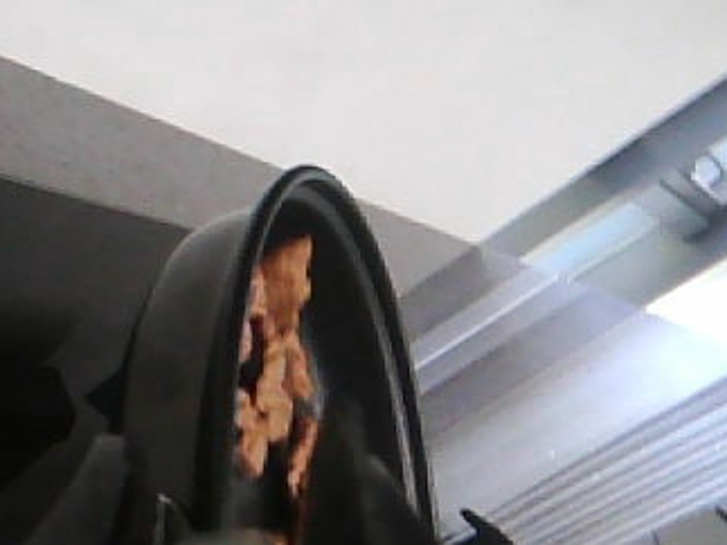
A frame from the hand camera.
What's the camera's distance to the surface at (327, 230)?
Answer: 27.9 cm
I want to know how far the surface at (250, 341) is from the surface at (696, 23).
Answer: 84.9 cm
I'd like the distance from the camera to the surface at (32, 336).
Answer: 48.0 cm
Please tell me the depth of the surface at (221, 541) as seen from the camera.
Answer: 9.3 cm
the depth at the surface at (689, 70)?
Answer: 107.5 cm
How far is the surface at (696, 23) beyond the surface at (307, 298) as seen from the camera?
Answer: 71.5 cm
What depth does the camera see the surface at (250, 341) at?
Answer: 23.6 cm
